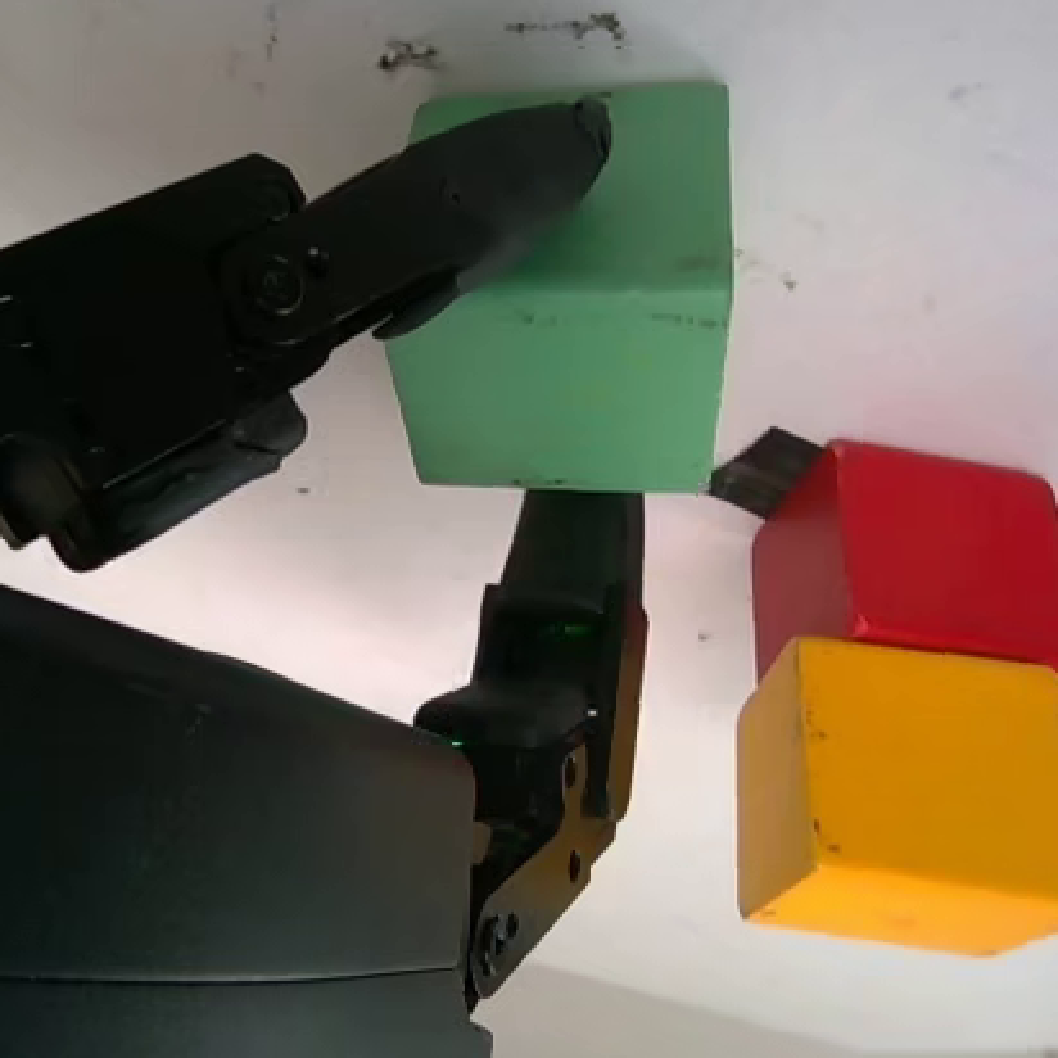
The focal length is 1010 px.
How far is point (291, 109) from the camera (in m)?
0.171
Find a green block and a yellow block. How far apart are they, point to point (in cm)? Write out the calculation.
Green block: at (571, 376), depth ≈ 14.2 cm
Yellow block: at (915, 812), depth ≈ 17.5 cm
Gap across the image ≈ 9.8 cm
Depth gap = 17.5 − 14.2 = 3.3 cm
Total distance = √(gap across the image² + depth gap²) = √(9.8² + 3.3²) = 10.3 cm
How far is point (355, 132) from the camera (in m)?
0.173
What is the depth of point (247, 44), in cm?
16.3
